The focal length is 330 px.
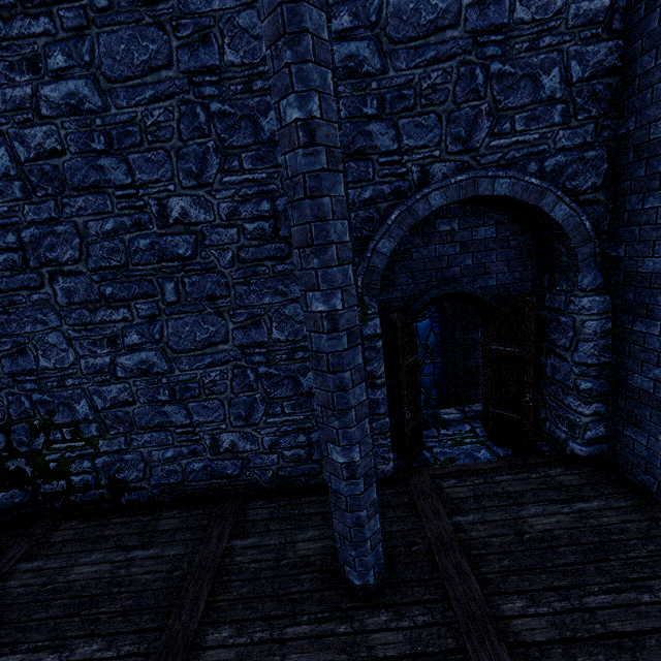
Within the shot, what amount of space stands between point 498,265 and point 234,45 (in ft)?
15.4

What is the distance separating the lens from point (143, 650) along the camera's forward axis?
10.9 feet

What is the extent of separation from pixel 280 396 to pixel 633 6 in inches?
254

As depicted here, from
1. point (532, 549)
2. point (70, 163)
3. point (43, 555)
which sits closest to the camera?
point (532, 549)

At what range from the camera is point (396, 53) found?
4.00m

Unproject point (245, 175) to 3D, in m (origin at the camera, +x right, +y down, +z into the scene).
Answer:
(-1.11, -2.02, 4.30)

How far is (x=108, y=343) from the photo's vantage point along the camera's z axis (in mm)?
4824

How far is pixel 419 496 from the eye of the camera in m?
4.84

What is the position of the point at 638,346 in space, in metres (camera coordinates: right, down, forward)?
(3.97, 0.21, 4.26)

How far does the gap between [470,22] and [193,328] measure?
5.22 metres

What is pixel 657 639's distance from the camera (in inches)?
114

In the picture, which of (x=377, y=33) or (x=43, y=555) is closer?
(x=377, y=33)

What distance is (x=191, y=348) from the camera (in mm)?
4840

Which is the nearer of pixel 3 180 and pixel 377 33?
pixel 377 33

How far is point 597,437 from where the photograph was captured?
4930 mm

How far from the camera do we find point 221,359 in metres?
4.88

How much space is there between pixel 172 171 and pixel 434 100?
135 inches

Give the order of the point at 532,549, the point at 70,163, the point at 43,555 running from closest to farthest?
1. the point at 532,549
2. the point at 70,163
3. the point at 43,555

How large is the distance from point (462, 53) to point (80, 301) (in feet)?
19.6

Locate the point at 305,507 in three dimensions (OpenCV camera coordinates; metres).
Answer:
(-0.38, 2.65, 4.94)

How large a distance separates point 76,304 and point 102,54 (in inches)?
125

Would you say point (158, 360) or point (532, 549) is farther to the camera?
point (158, 360)

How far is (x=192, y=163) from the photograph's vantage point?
4277 mm
